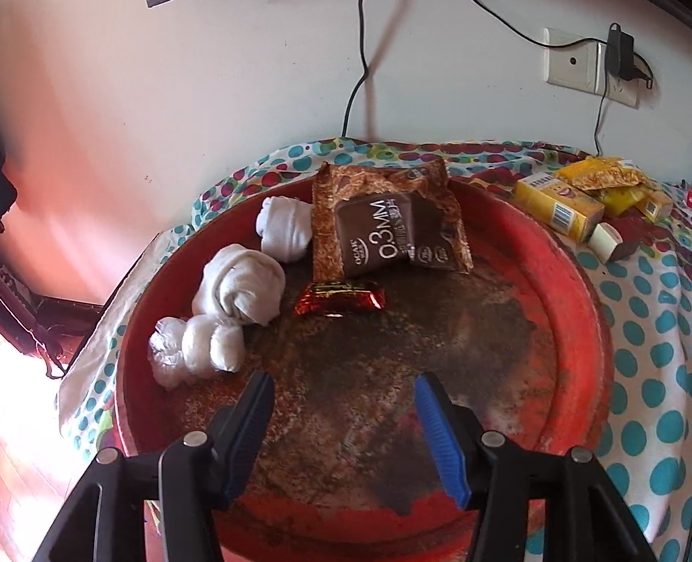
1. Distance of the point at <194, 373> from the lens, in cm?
Maybe 17.7 centimetres.
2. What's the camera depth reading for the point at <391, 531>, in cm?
Looks like 11.8 centimetres.
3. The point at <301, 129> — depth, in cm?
About 45.3 centimetres.
